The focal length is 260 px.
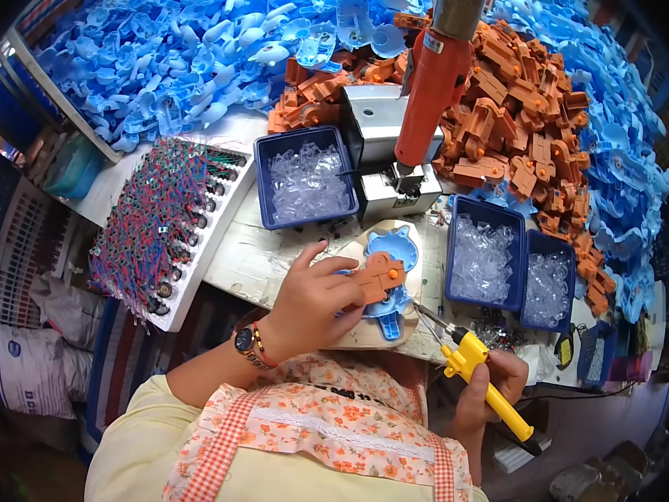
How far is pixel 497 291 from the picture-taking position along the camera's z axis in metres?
0.35

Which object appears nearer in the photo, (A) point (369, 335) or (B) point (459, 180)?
(A) point (369, 335)

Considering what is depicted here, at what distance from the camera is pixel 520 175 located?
0.37 m

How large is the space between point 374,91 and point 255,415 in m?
0.45

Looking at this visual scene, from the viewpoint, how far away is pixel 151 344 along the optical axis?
3.066 ft

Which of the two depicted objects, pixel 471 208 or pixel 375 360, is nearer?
pixel 471 208

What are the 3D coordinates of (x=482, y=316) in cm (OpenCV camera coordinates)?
(25.2, 10.7, 37.5)

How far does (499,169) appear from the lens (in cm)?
36.6

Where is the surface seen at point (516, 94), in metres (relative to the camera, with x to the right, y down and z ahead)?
(0.348, -0.304, 0.330)

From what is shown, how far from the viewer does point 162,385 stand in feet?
0.80

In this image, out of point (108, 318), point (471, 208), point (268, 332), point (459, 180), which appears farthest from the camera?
point (108, 318)

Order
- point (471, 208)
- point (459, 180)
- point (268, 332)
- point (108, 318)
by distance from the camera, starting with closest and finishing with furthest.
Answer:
point (268, 332)
point (471, 208)
point (459, 180)
point (108, 318)

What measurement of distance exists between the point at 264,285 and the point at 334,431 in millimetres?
246

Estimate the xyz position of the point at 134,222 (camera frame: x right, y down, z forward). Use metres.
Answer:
(-0.368, -0.058, 0.371)

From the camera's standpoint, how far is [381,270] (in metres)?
0.32

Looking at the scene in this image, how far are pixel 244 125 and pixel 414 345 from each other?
0.55 metres

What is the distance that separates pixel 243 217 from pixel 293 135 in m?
0.17

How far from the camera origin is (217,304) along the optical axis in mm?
1140

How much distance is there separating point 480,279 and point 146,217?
0.58 m

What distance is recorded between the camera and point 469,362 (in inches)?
8.62

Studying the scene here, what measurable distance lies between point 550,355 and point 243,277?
580 millimetres

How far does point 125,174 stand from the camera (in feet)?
1.60

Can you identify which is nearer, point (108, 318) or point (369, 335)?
point (369, 335)
